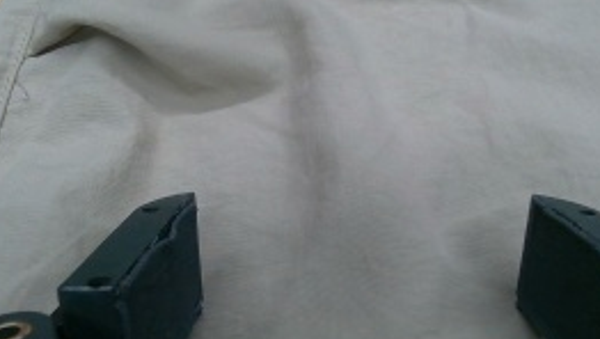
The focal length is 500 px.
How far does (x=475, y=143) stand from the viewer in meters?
0.114

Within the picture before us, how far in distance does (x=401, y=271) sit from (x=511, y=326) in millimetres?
23

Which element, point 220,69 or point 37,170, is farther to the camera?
point 220,69

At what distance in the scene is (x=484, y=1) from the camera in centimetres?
14.9

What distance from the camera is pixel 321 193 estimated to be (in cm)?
10.3

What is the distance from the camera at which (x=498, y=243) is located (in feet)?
0.323

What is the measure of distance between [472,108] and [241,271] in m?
0.069

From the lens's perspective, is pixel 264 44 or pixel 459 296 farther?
pixel 264 44

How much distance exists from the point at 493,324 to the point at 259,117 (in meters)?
0.069

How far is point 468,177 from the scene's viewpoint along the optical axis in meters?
0.107

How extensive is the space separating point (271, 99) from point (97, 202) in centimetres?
4.7

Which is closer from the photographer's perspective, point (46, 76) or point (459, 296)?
point (459, 296)

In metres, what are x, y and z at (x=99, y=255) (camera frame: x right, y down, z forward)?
(-0.029, 0.013, 0.073)

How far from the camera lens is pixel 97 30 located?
0.140m

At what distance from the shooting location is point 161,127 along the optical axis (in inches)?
4.69

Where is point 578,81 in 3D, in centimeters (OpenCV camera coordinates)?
(7.2, -2.3, 12.8)

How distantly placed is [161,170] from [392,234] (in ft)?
0.171

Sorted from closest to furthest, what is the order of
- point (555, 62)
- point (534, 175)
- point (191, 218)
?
point (191, 218)
point (534, 175)
point (555, 62)

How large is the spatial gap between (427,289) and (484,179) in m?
0.030

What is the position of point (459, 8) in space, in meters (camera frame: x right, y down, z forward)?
(0.047, -0.047, 0.148)

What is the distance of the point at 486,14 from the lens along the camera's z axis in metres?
0.145

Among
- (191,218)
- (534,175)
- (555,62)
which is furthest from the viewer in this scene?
(555,62)

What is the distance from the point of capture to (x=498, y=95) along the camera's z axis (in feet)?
0.408
